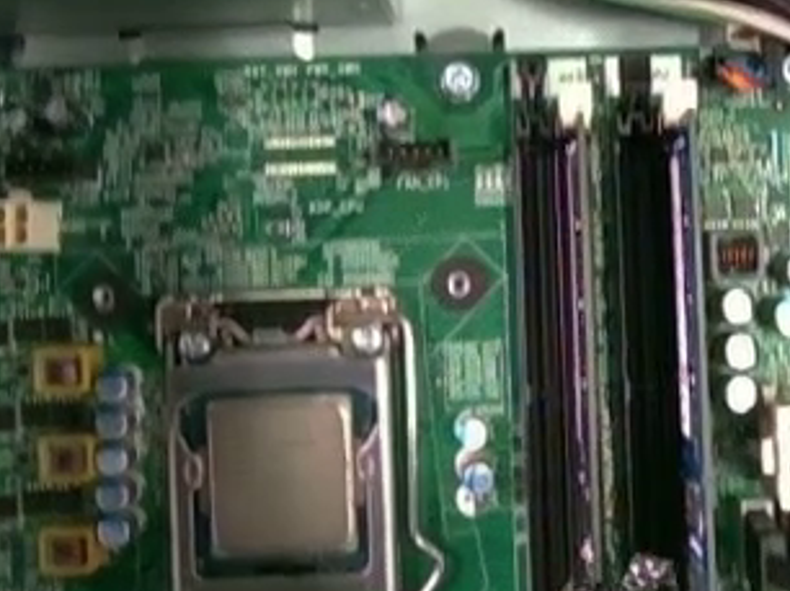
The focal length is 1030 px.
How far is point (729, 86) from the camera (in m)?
0.220
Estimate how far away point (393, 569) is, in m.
0.210
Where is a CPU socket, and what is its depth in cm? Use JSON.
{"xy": [282, 483], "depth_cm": 20.9}
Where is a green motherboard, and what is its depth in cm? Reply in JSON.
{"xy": [246, 163], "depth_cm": 21.8}
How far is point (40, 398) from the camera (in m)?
0.213
